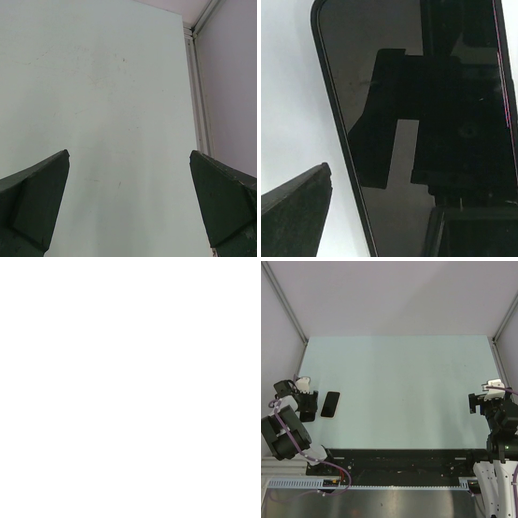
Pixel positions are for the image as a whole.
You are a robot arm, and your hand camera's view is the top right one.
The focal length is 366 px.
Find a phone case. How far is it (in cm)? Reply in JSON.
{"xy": [317, 25], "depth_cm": 14.4}
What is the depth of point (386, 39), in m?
0.143
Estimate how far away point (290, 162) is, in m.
0.170
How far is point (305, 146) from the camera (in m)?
0.167
